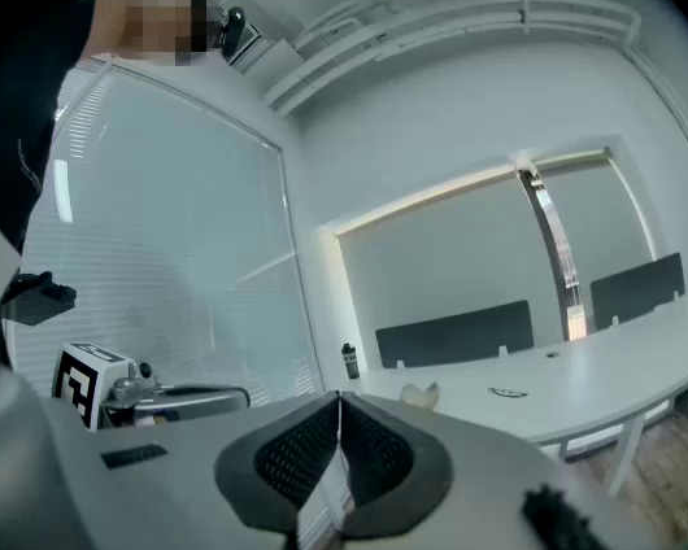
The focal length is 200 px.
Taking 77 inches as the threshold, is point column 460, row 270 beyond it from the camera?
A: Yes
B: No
B
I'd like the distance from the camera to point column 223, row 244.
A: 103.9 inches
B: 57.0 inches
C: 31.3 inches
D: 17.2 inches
C
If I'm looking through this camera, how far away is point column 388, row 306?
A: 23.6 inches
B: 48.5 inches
B
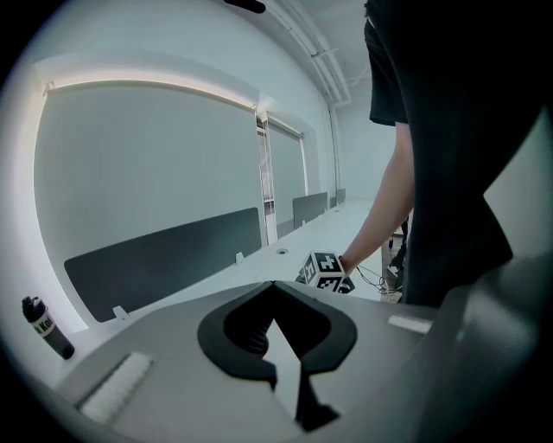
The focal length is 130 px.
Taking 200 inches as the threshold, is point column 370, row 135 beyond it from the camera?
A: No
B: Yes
A
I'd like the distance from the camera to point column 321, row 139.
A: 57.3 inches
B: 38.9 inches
A
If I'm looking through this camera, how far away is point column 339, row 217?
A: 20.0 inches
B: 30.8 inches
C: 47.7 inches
C
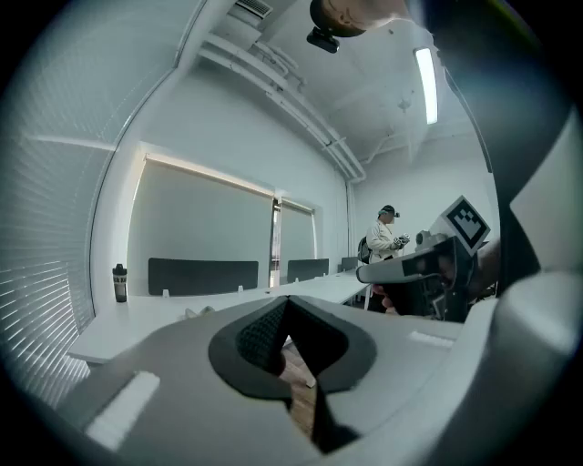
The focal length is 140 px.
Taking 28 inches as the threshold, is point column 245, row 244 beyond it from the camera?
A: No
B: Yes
B
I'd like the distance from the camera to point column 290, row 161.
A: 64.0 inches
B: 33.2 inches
A
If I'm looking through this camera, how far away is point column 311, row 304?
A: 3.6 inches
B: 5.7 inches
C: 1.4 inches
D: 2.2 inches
A
